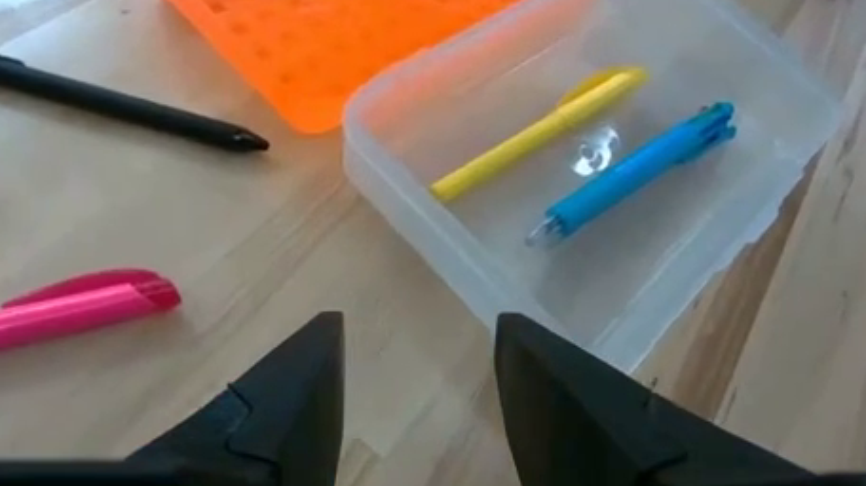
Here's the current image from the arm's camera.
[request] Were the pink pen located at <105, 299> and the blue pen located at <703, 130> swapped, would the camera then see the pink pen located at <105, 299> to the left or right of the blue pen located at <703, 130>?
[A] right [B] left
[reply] A
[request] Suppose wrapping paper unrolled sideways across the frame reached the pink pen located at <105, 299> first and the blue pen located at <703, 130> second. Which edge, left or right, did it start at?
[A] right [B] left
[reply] B
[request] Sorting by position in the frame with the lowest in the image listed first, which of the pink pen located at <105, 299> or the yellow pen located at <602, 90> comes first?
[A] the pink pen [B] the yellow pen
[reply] A
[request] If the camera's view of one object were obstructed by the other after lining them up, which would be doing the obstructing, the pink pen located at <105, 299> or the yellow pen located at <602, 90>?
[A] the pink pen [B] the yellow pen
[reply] A
